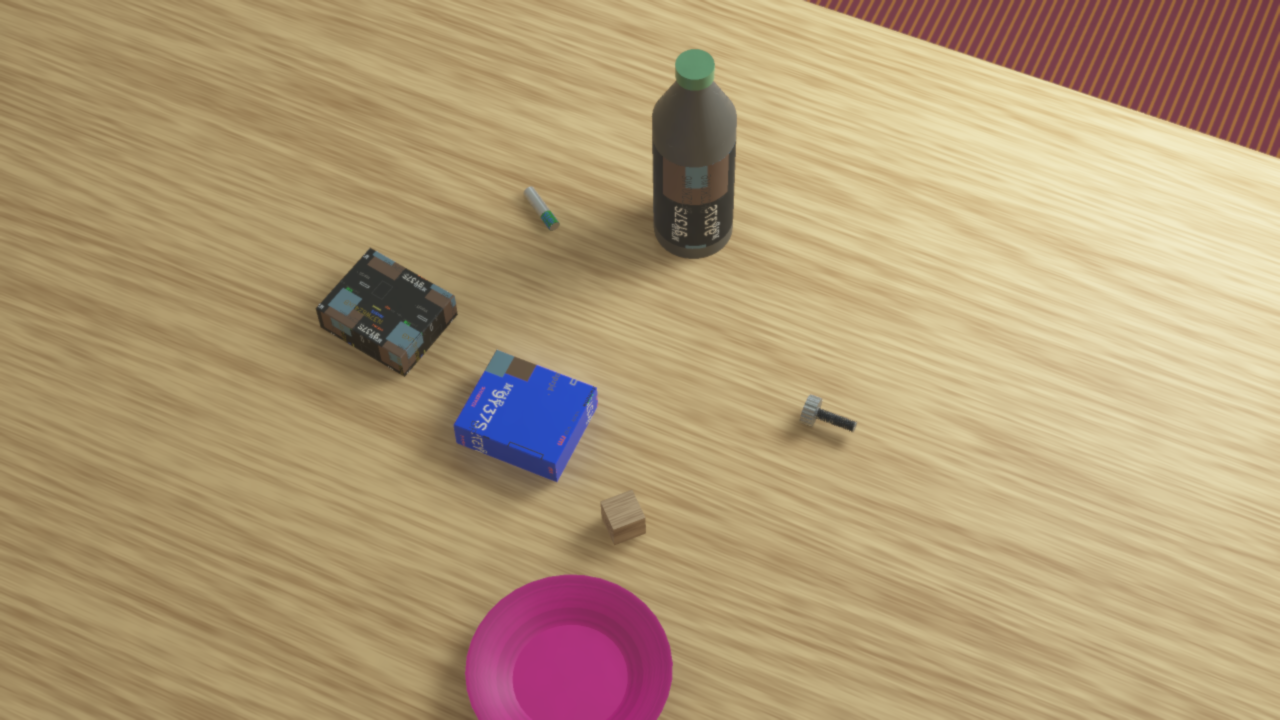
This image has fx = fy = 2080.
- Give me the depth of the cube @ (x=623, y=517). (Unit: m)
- Around 1.57 meters
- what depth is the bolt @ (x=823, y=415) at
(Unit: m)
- Around 1.63 meters
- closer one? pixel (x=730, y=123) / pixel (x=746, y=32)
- Pixel (x=730, y=123)
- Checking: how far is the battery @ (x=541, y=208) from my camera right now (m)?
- Around 1.74 meters
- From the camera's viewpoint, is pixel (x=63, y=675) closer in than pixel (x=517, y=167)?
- Yes
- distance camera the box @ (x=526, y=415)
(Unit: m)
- Around 1.62 meters
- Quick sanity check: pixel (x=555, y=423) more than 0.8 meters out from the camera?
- Yes
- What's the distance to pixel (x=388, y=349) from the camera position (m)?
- Around 1.65 meters
